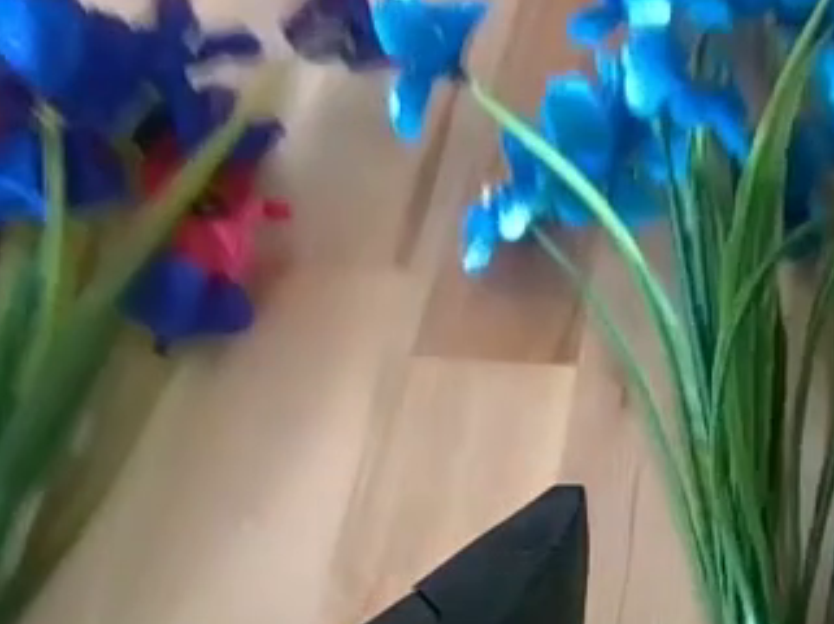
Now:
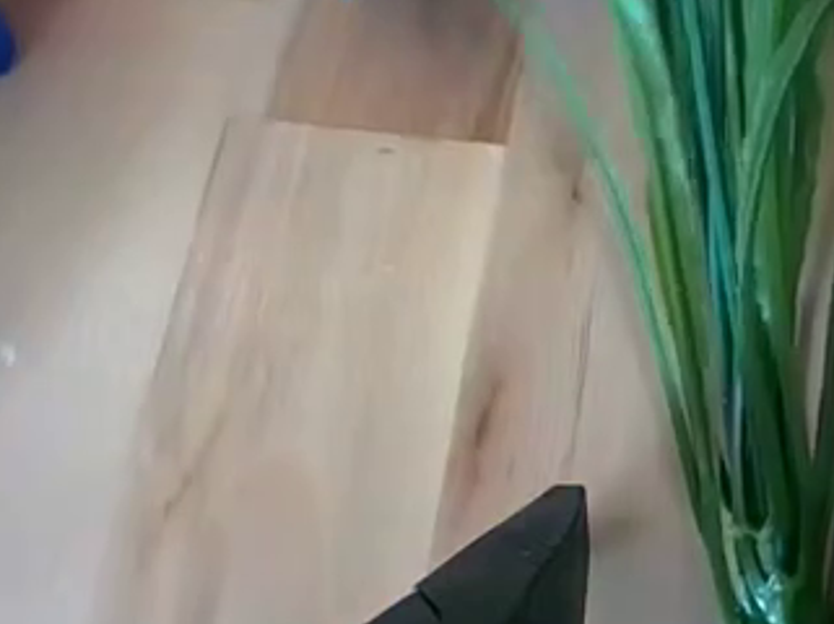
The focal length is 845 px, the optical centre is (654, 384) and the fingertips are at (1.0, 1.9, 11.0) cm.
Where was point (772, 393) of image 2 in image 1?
[754, 497]
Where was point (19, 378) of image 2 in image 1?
[252, 540]
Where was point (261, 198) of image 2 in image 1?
[410, 408]
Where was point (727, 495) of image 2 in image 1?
[727, 594]
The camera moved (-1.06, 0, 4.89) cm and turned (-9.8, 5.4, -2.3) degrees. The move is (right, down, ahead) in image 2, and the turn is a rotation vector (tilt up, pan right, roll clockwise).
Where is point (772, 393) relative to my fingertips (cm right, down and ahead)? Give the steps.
In image 1: (754, 497)
Lens distortion: small
With the camera's turn undone = (754, 497) rotated by (9.8, -5.4, 2.3) degrees = (672, 354)
Shift in x = 672 - 772 = -100 px
Pixels from centre = 672 - 654 = 18 px
Depth = (focal length * move right - pixels from centre * move ahead) / shift = (845 * (-1.06) - 18 * 4.89) / (-100) = (-895.7 - 88.02) / (-100) = -983.72 / (-100) = 9.8 cm
Right of the camera = (x - centre x) * depth / focal length = (772 - 654) * 9.8 / 845 = 1.4 cm
Down from the camera = (y - centre y) * depth / focal length = (393 - 384) * 9.8 / 845 = 0.1 cm
Offset = (right, down, depth) - fingertips = (1.4, 0.1, 9.8) - (1.0, 1.9, 11.0) = (0.4, -1.8, -1.2) cm
Between the fingers? no
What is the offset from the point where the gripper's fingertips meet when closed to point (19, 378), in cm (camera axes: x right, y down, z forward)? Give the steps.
In image 1: (252, 540)
Lens distortion: small
With the camera's turn undone = (252, 540) rotated by (9.8, -5.4, 2.3) degrees = (153, 379)
Shift in x = 153 - 19 = 134 px
Pixels from centre = 153 - 654 = -501 px
Depth = (focal length * move right - pixels from centre * move ahead) / shift = (845 * (-1.06) - (-501) * 4.89) / 134 = (-895.7 - (-2449.89)) / 134 = 1554.19 / 134 = 11.6 cm
Right of the camera = (x - centre x) * depth / focal length = (19 - 654) * 11.6 / 845 = -8.7 cm
Down from the camera = (y - centre y) * depth / focal length = (378 - 384) * 11.6 / 845 = -0.1 cm
Offset = (right, down, depth) - fingertips = (-8.7, -0.1, 11.6) - (1.0, 1.9, 11.0) = (-9.7, -2.0, 0.6) cm
Between the fingers? no
